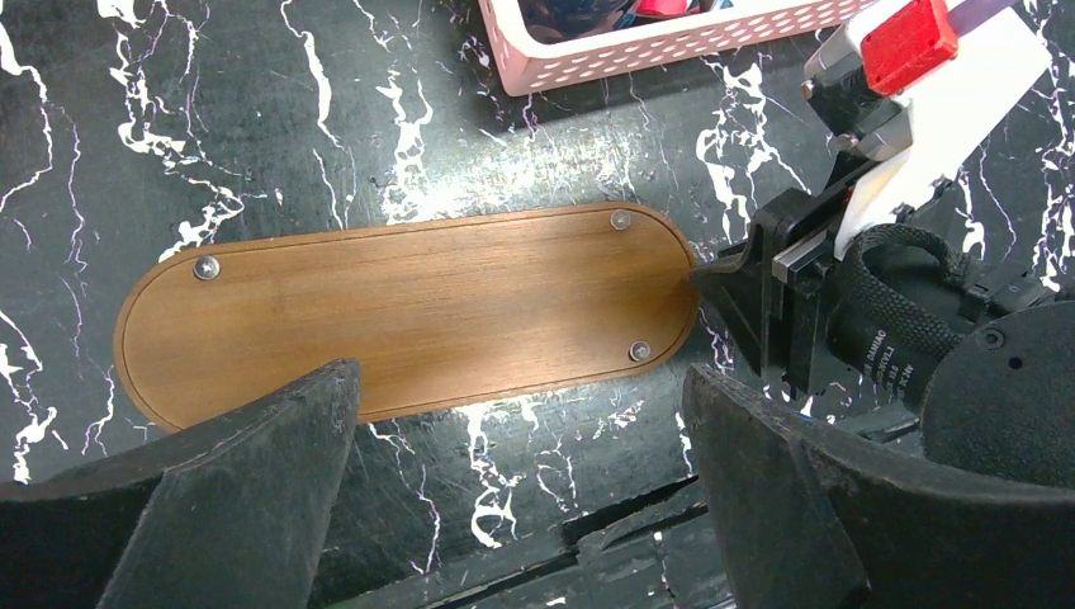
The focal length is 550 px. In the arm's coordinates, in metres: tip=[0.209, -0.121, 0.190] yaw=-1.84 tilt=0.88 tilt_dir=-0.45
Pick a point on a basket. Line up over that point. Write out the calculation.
Basket: pixel (539, 66)
Spot straight below the gripper: (461, 337)
Offset right in the image ≈ 0.032 m
Offset up in the image ≈ 0.131 m
Image right, in the arm's axes = (cos(yaw), sin(yaw)) = (cos(-1.84), sin(-1.84)) = (-0.266, -0.964)
Image up, in the arm's axes = (-sin(yaw), cos(yaw)) = (0.964, -0.266)
Move = offset right × image right + offset up × image up = 0.032 × (-0.266, -0.964) + 0.131 × (0.964, -0.266) = (0.118, -0.066) m
Goal = tip + move = (0.209, -0.121) + (0.118, -0.066) = (0.327, -0.187) m
Distance to move = √(0.118² + (-0.066)²) = 0.135 m
Lined up before moving (within 0.02 m)? 0.135 ≥ 0.02, so no
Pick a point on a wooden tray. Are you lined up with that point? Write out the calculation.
Wooden tray: pixel (487, 307)
Spot straight below the gripper: (461, 337)
Offset right in the image ≈ 0.014 m
Offset up in the image ≈ 0.016 m
Image right, in the arm's axes = (cos(yaw), sin(yaw)) = (cos(-1.84), sin(-1.84)) = (-0.266, -0.964)
Image up, in the arm's axes = (-sin(yaw), cos(yaw)) = (0.964, -0.266)
Move = offset right × image right + offset up × image up = 0.014 × (-0.266, -0.964) + 0.016 × (0.964, -0.266) = (0.012, -0.018) m
Goal = tip + move = (0.209, -0.121) + (0.012, -0.018) = (0.221, -0.139) m
Distance to move = √(0.012² + (-0.018)²) = 0.022 m
Lined up (within 0.02 m)? 0.022 ≥ 0.02, so no
